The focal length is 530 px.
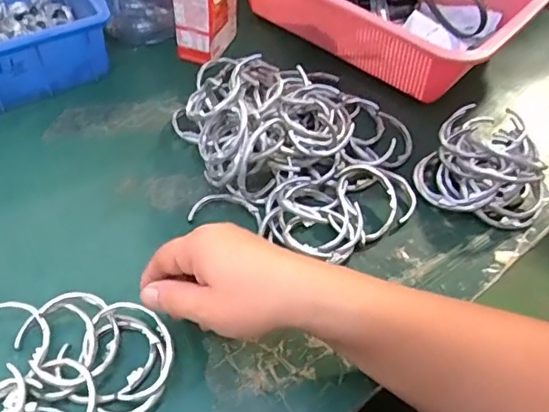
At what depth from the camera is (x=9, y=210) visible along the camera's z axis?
1.369 ft

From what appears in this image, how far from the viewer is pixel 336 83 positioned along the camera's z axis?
55.6 cm

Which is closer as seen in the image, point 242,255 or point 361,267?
point 242,255

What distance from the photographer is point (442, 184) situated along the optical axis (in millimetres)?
463

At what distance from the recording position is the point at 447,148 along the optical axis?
46.5 centimetres

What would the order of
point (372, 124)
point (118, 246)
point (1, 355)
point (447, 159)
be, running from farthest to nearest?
point (372, 124) → point (447, 159) → point (118, 246) → point (1, 355)

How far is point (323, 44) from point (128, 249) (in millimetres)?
304

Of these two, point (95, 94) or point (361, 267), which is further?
point (95, 94)

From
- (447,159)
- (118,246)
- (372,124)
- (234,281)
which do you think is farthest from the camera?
(372,124)

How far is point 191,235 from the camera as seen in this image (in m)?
0.320

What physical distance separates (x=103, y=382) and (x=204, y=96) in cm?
27.3

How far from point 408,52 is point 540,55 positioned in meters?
0.228

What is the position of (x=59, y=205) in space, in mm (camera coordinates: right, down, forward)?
(-178, 0, 425)

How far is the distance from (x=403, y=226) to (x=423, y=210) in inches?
1.02

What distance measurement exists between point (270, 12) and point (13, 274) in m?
0.384

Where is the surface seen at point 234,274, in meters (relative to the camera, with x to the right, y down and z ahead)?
(-0.023, 0.039, 0.301)

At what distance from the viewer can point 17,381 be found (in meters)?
0.315

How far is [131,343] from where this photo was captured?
35.7cm

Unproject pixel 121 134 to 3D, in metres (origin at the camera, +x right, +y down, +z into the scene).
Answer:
(-0.141, -0.066, 0.481)

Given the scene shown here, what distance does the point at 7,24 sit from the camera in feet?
1.739

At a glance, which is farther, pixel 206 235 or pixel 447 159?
pixel 447 159

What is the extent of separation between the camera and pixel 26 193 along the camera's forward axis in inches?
16.92

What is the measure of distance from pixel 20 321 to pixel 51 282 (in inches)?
1.37
